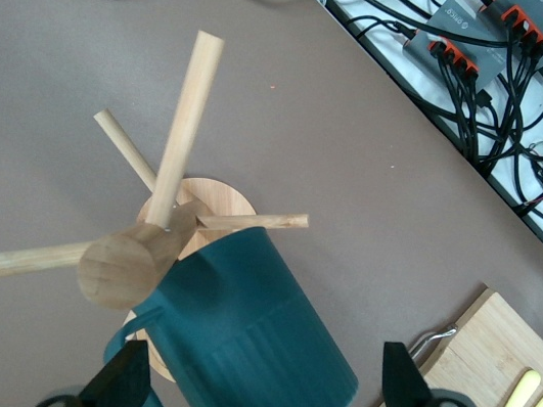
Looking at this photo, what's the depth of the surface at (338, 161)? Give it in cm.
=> 42.8 centimeters.
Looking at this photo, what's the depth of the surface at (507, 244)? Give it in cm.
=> 45.2 centimeters.
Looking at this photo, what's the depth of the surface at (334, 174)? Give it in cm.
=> 42.8 centimeters.
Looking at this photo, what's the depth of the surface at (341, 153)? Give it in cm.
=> 42.8 centimeters.
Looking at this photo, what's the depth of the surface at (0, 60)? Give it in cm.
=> 39.0 centimeters.
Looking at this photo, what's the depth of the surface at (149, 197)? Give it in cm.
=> 40.3 centimeters.
